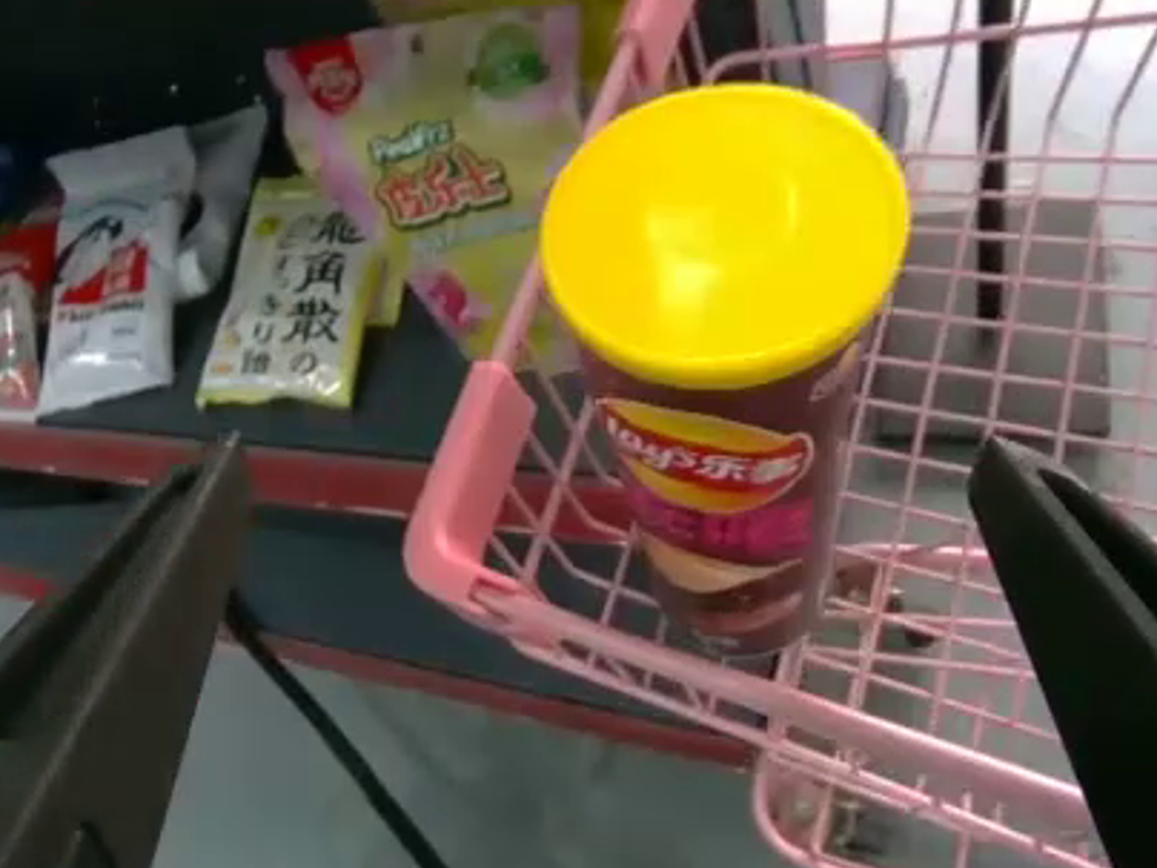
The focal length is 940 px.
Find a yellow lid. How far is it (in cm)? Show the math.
Position in the image: (725, 210)
Opposite edges: (542, 236), (906, 236)
Size in pixels = 906 - 542 = 364 px
Real size ≈ 6.5 cm
Distance from the camera = focal length × real size / size in pixels = 940 × 6.5 / 364 = 16.8 cm
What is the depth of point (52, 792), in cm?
7.0
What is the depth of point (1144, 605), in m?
0.09
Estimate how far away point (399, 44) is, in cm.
44.9
